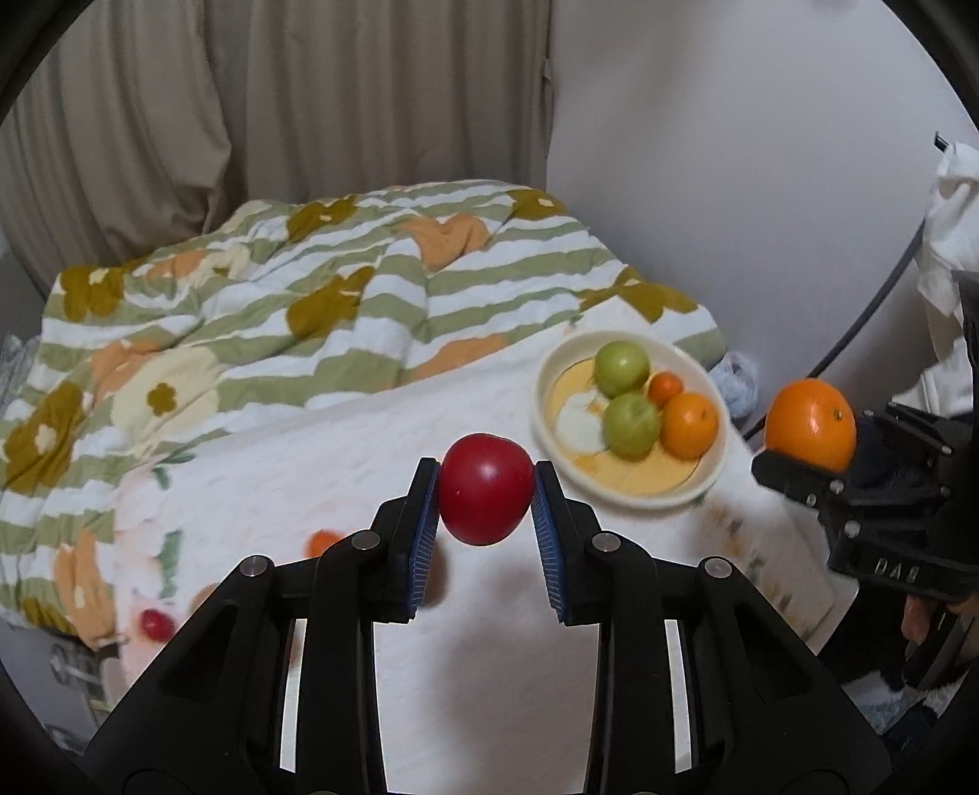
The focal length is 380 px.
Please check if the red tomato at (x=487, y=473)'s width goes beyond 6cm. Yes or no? No
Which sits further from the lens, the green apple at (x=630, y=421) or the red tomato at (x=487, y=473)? I'd go with the green apple.
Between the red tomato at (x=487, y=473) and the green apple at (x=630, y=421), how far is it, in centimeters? That's roughly 21.9cm.
